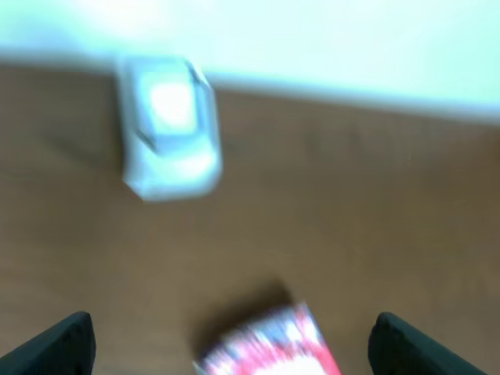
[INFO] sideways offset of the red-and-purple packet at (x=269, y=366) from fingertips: Right 3.6 centimeters.
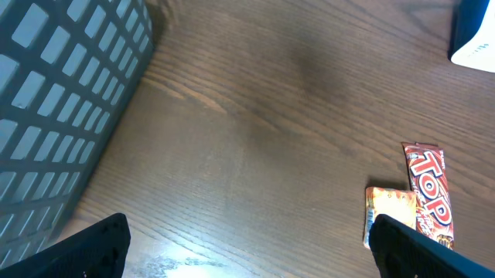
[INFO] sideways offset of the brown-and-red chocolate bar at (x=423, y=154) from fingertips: Right 23.6 centimeters.
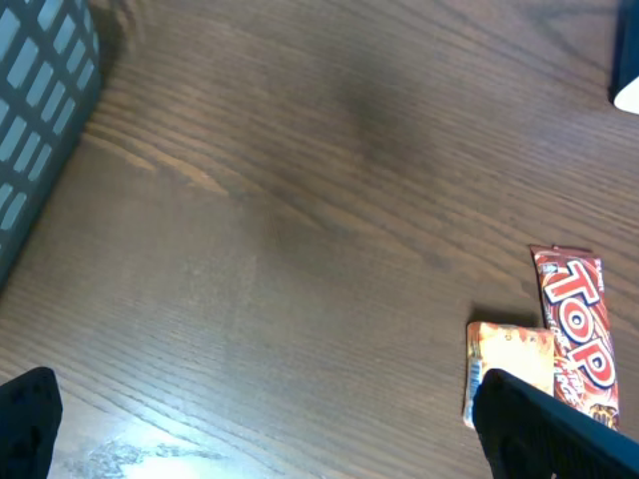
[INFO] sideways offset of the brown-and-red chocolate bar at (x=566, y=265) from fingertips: Right 23.7 centimeters.
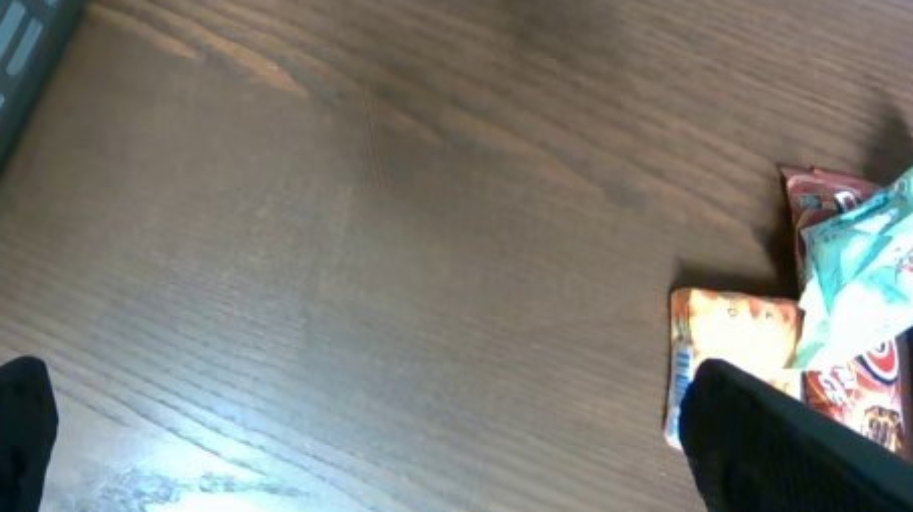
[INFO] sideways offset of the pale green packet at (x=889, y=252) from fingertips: Right 23.4 centimeters.
